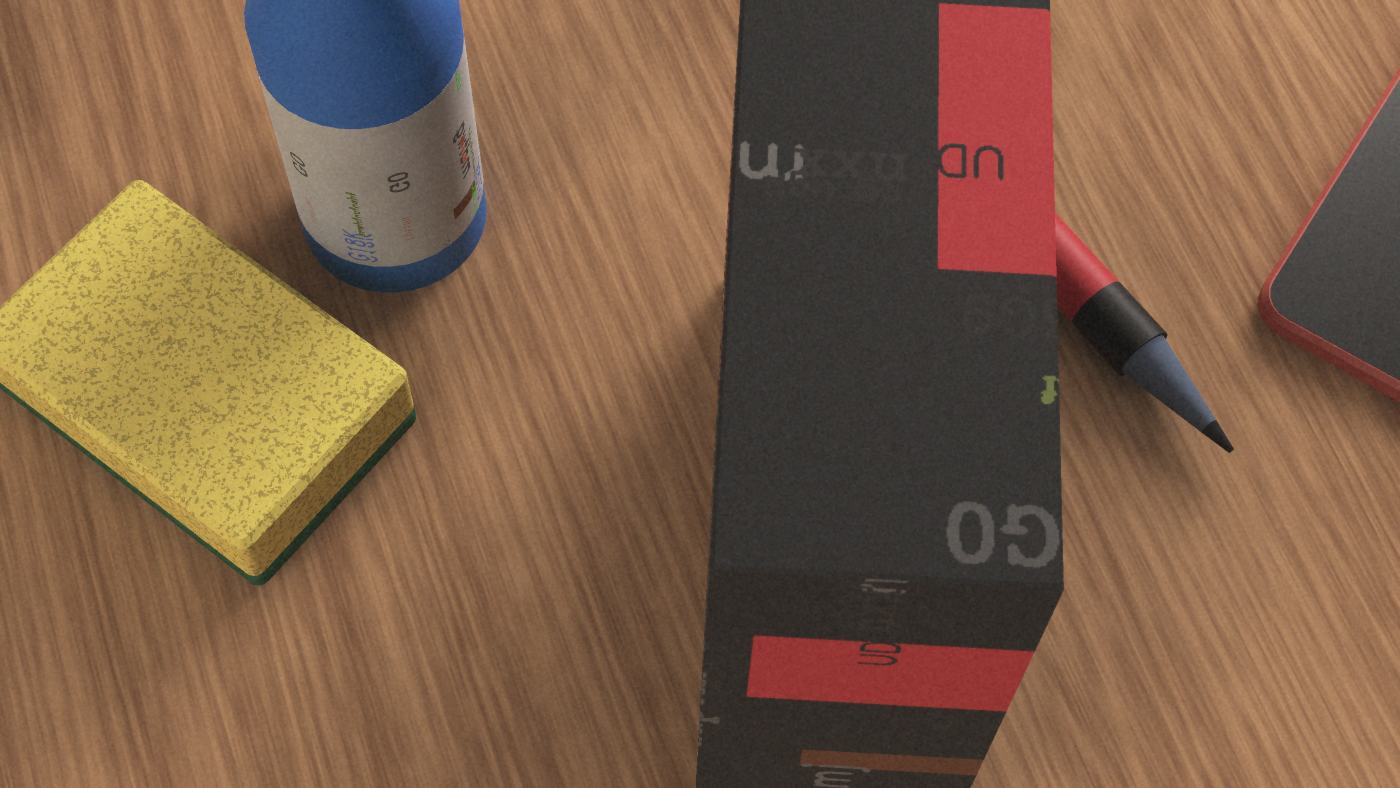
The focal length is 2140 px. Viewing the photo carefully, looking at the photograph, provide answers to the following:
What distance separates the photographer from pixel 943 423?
14.96 inches

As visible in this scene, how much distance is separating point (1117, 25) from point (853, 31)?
261mm

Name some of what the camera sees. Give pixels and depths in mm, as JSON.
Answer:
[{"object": "marker", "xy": [1125, 332], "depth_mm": 590}]

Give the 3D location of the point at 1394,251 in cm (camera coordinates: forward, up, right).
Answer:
(61.3, 4.1, 19.8)

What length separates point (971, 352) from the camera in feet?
1.268

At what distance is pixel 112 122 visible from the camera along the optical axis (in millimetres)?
634

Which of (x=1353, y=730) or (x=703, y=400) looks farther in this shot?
(x=703, y=400)

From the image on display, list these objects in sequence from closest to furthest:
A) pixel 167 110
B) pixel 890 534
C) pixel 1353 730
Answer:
pixel 890 534 → pixel 1353 730 → pixel 167 110

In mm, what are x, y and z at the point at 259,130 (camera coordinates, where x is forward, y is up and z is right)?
(633, 78, -130)

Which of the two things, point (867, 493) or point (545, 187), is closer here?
point (867, 493)

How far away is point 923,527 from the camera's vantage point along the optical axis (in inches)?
14.61

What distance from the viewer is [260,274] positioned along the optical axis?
57.9 cm

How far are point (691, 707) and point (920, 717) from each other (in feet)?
0.437

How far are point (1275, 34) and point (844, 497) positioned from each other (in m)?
0.345

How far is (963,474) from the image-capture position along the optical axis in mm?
376

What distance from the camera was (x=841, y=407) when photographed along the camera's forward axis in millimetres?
381

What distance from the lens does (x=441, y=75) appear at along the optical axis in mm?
535

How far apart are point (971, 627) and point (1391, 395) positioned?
260 millimetres
